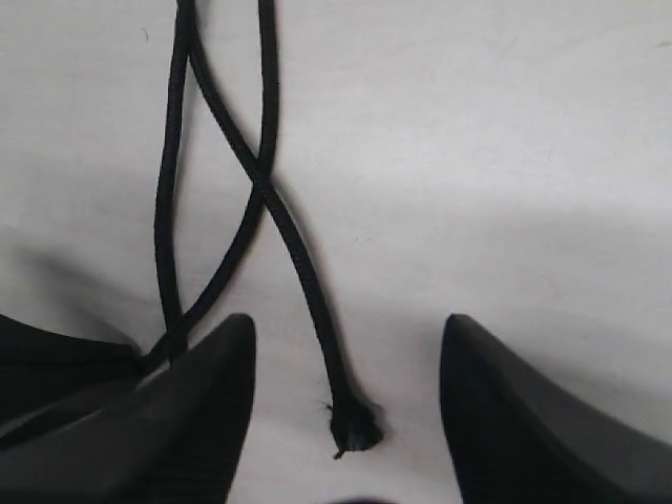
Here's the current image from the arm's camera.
**Depth check: is pixel <225, 458> in front of pixel <154, 270> from the camera's point of view? Yes or no?**
Yes.

**What depth does the camera see pixel <525, 461> at (mm)?**
73 millimetres.

**Find the real distance, not the image one, between pixel <665, 68> and pixel <37, 289>. Report lengths in mm.**
291 millimetres.

**Next, the distance between pixel <225, 458> and pixel <491, 59>. Report lengths in mm.**
152 millimetres.

**Find the depth of pixel <37, 289>. Report lengths in mm.**
272 millimetres.

**Compute the depth of pixel <665, 68> in camera coordinates. Report lengths in mm.**
161 millimetres.

**How far does pixel <154, 270> sit from pixel <525, 461> (mm)?**
202 millimetres.

**Guess how far pixel <491, 59> is from the lens. Report lengths in mm.**
181 millimetres.

